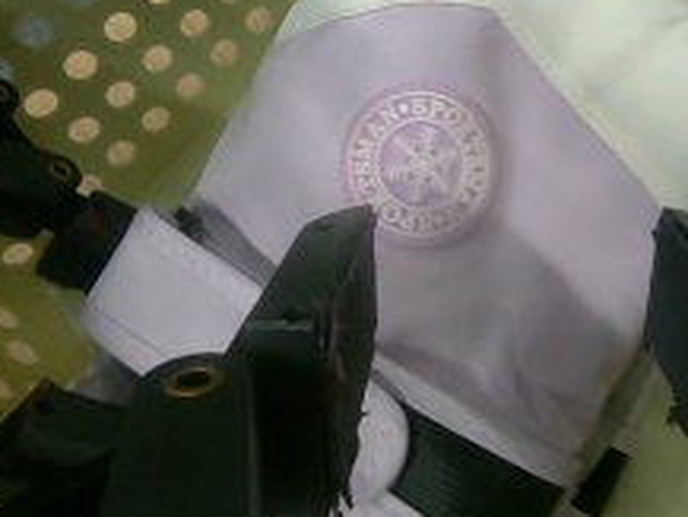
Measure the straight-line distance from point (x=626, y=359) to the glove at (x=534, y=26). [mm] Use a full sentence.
The direct distance between point (x=626, y=359) and the glove at (x=534, y=26) works out to 64 millimetres.
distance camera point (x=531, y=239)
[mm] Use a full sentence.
The picture puts point (x=531, y=239) at a depth of 122 millimetres.
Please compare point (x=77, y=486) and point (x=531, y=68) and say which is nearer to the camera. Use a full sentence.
In the comparison between point (x=77, y=486) and point (x=531, y=68), the closer to the camera is point (x=77, y=486).
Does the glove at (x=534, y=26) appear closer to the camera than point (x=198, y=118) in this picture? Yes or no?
yes
